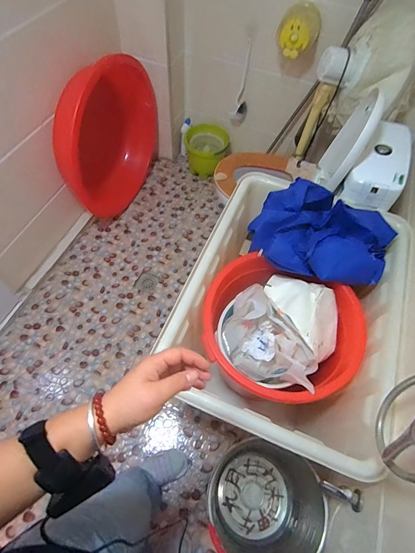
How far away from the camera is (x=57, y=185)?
150.0cm

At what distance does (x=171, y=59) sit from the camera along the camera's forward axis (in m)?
1.622

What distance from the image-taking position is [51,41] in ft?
4.120

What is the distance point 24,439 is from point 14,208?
4.152 feet

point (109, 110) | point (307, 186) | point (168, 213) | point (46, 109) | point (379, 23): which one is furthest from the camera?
point (168, 213)

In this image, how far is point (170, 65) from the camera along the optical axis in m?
1.640

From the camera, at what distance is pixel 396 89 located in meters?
1.124

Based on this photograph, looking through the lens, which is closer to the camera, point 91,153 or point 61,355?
point 61,355

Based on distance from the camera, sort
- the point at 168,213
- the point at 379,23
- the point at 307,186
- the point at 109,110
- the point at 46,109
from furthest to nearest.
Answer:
the point at 168,213 > the point at 109,110 > the point at 46,109 > the point at 379,23 > the point at 307,186

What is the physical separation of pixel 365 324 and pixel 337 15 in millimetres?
1308

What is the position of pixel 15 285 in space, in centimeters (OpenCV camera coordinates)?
(-89.2, 4.1, 145.2)

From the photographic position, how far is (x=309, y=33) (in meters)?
1.315

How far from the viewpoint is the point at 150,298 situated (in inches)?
61.74

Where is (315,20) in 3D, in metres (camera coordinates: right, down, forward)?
(0.440, -1.044, 1.277)

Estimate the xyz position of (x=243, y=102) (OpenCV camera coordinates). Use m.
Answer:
(0.206, -0.997, 1.790)

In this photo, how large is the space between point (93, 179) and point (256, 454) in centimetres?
157.3

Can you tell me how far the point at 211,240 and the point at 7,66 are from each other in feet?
3.139

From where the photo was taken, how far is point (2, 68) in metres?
1.074

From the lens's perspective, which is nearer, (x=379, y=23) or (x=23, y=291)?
(x=379, y=23)

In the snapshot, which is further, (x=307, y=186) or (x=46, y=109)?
(x=46, y=109)

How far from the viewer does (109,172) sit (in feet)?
5.864

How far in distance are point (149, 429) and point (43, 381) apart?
0.518 metres

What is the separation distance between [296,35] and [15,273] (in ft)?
5.285
